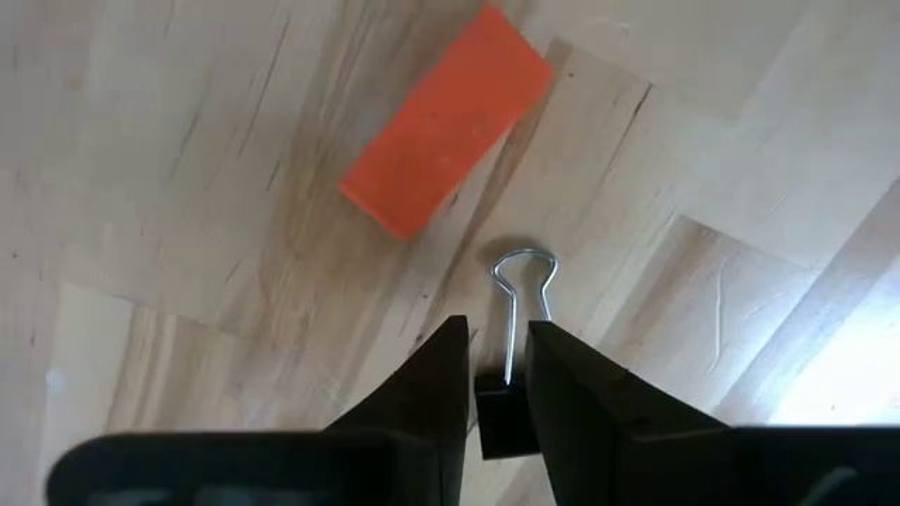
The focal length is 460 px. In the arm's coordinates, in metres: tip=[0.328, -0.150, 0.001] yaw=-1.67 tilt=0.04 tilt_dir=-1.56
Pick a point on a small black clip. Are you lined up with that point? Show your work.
Small black clip: pixel (502, 412)
Going straight down, the gripper lands at: (500, 322)
Offset right in the picture ≈ 0.001 m
Offset up in the picture ≈ -0.023 m
Picture right, in the arm's axes = (cos(yaw), sin(yaw)) = (cos(-1.67), sin(-1.67)) = (-0.099, -0.995)
Picture up, in the arm's axes = (-sin(yaw), cos(yaw)) = (0.995, -0.099)
Move = offset right × picture right + offset up × picture up = 0.001 × (-0.099, -0.995) + (-0.023) × (0.995, -0.099) = (-0.023, 0.001) m
New position = tip + move = (0.328, -0.150) + (-0.023, 0.001) = (0.305, -0.149) m
Distance to move = √((-0.023)² + 0.001²) = 0.023 m
Lined up (within 0.02 m)? 0.023 ≥ 0.02, so no
